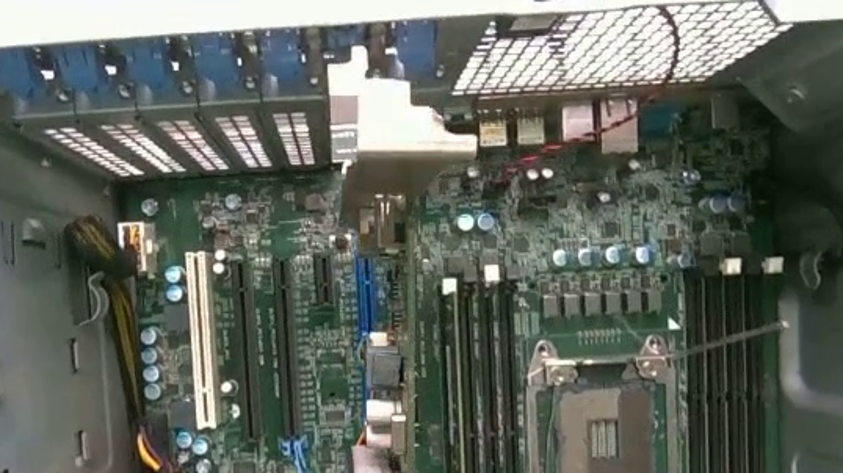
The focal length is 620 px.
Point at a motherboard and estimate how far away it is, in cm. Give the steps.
Location: (577, 301)
Edge pixels: (142, 376), (774, 372)
Apparent size = √((774 − 142)² + (376 − 372)²) = 632 px
Real size ≈ 31.4 cm
Distance from the camera = focal length × real size ÷ apparent size = 620 × 31.4 ÷ 632 = 30.8 cm
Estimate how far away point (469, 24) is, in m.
0.18
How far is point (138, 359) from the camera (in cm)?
30.4
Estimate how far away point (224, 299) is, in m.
0.31
